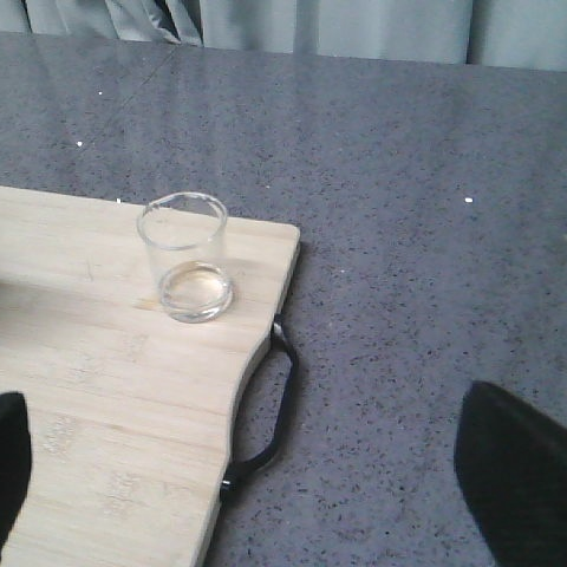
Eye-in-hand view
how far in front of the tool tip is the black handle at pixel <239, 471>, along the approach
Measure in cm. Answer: 12.2 centimeters
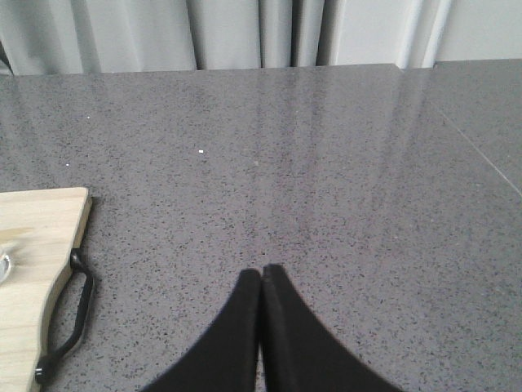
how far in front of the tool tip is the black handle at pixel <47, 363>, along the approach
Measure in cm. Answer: 11.6 centimeters
